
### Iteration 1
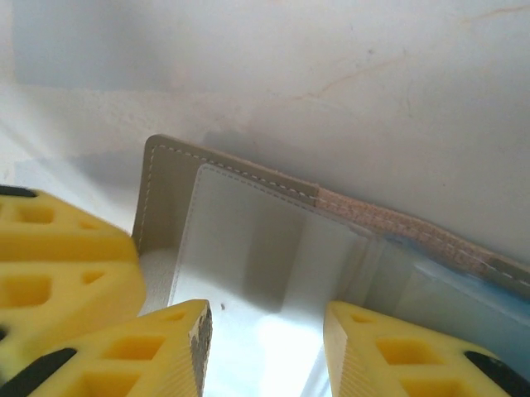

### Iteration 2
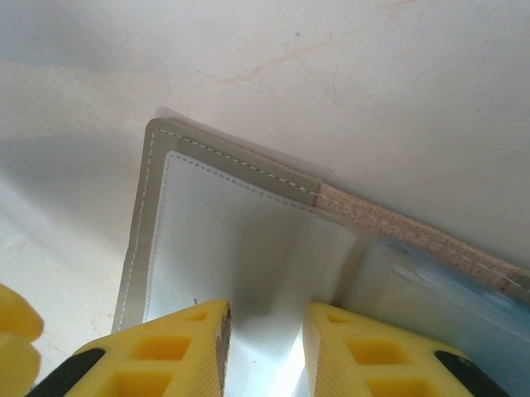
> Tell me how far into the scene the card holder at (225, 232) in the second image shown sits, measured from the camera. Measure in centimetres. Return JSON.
{"value_cm": 10.2}
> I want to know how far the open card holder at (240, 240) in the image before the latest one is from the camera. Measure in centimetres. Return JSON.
{"value_cm": 10.5}
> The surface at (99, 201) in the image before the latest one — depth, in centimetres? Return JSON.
{"value_cm": 16.6}
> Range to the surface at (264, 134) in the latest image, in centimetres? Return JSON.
{"value_cm": 8.9}
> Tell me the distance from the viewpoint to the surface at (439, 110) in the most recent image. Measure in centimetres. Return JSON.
{"value_cm": 6.8}
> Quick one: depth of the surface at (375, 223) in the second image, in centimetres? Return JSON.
{"value_cm": 7.9}
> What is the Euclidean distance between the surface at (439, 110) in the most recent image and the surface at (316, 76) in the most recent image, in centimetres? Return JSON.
{"value_cm": 2.8}
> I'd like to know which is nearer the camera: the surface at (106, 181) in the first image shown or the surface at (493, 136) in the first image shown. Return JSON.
{"value": "surface at (493, 136) in the first image shown"}
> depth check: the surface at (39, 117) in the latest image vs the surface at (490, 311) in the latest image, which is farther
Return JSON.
{"value": "surface at (39, 117) in the latest image"}
